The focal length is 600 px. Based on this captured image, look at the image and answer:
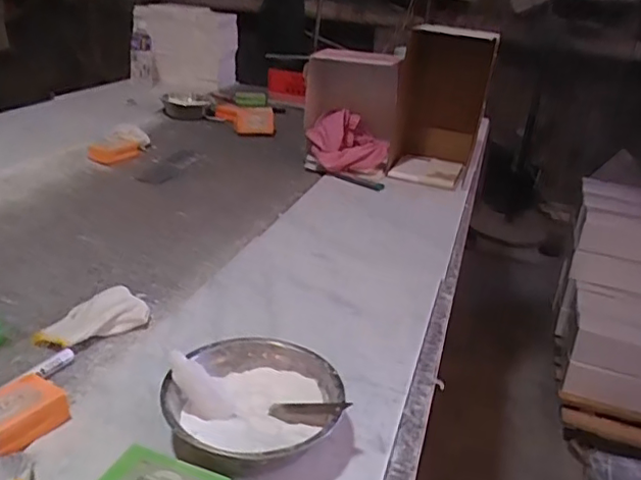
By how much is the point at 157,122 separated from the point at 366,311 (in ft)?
3.324

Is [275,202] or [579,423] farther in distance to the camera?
[579,423]

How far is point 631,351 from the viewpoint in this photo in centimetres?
164.6

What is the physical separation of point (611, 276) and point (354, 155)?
103.7 centimetres

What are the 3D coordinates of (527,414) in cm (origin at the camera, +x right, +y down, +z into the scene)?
(66.7, 56.3, 194.3)

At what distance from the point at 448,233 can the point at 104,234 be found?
0.577 meters

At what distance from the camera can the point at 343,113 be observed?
1.285m

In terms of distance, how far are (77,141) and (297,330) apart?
0.842 m

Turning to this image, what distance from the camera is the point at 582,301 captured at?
5.813 feet

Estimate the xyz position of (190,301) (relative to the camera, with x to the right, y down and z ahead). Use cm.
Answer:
(-16.8, 7.9, 78.1)

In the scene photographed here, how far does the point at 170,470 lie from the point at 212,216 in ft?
1.994

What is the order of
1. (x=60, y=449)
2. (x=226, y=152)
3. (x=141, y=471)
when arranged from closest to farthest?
(x=141, y=471) → (x=60, y=449) → (x=226, y=152)

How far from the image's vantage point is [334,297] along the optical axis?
31.84 inches

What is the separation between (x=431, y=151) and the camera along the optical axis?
141.8 cm

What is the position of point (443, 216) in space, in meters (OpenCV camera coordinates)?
(0.231, -0.044, 1.124)

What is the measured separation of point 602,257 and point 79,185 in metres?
1.559

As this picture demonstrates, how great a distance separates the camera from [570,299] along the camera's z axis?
203.6cm

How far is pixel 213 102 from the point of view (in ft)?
5.465

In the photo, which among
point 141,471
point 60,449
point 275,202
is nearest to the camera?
point 141,471

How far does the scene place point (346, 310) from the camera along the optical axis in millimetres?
778

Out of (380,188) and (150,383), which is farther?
(380,188)

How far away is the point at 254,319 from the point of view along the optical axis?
737 mm

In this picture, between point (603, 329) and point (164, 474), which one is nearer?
point (164, 474)
